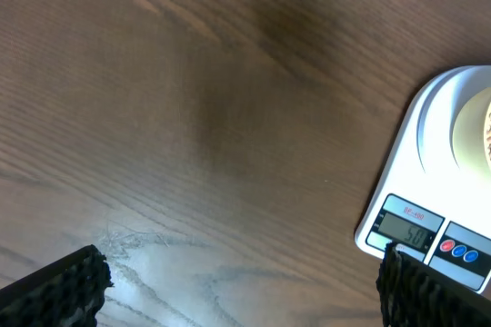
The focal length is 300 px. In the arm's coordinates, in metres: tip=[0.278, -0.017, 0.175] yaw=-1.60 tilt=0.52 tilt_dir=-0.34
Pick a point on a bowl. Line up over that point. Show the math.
Bowl: at (473, 121)
Spot straight below the gripper: (210, 208)
Offset right in the image ≈ 0.211 m
Offset up in the image ≈ 0.077 m
Image right, in the arm's axes = (cos(yaw), sin(yaw)) = (cos(-1.60), sin(-1.60)) = (-0.029, -1.000)
Image up, in the arm's axes = (-sin(yaw), cos(yaw)) = (1.000, -0.029)
Move = offset right · image right + offset up · image up = 0.211 · (-0.029, -1.000) + 0.077 · (1.000, -0.029) = (0.071, -0.213) m
New position = tip + move = (0.278, -0.017) + (0.071, -0.213) = (0.349, -0.230) m
Length of the move = √(0.071² + (-0.213)²) = 0.225 m
Lined up to begin with (within 0.02 m)? 0.225 ≥ 0.02, so no
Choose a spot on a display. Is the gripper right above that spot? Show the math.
Display: at (404, 231)
Spot straight below the gripper: (210, 208)
Offset right in the image ≈ 0.185 m
Offset up in the image ≈ -0.022 m
Image right, in the arm's axes = (cos(yaw), sin(yaw)) = (cos(-1.60), sin(-1.60)) = (-0.029, -1.000)
Image up, in the arm's axes = (-sin(yaw), cos(yaw)) = (1.000, -0.029)
Move = offset right · image right + offset up · image up = 0.185 · (-0.029, -1.000) + (-0.022) · (1.000, -0.029) = (-0.027, -0.184) m
New position = tip + move = (0.278, -0.017) + (-0.027, -0.184) = (0.251, -0.201) m
Length of the move = √((-0.027)² + (-0.184)²) = 0.186 m
Lined up (within 0.02 m)? 0.186 ≥ 0.02, so no
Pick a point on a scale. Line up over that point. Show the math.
Scale: at (435, 212)
Spot straight below the gripper: (210, 208)
Offset right in the image ≈ 0.215 m
Offset up in the image ≈ -0.004 m
Image right, in the arm's axes = (cos(yaw), sin(yaw)) = (cos(-1.60), sin(-1.60)) = (-0.029, -1.000)
Image up, in the arm's axes = (-sin(yaw), cos(yaw)) = (1.000, -0.029)
Move = offset right · image right + offset up · image up = 0.215 · (-0.029, -1.000) + (-0.004) · (1.000, -0.029) = (-0.010, -0.215) m
New position = tip + move = (0.278, -0.017) + (-0.010, -0.215) = (0.268, -0.232) m
Length of the move = √((-0.010)² + (-0.215)²) = 0.215 m
Lined up to begin with (within 0.02 m)? 0.215 ≥ 0.02, so no
